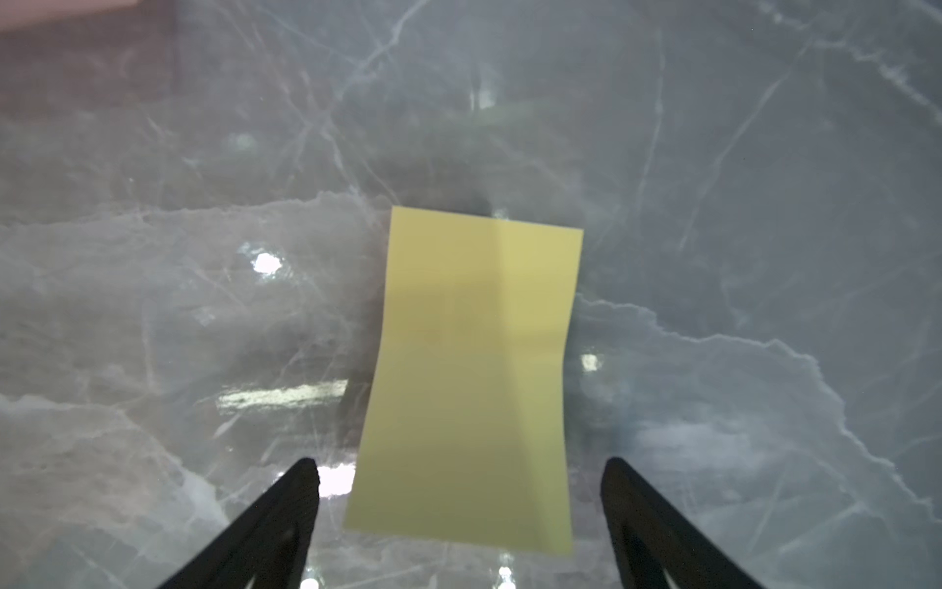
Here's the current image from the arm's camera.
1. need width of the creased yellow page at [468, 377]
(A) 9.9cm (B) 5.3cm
B
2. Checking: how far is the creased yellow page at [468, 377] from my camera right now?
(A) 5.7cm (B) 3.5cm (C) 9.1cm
C
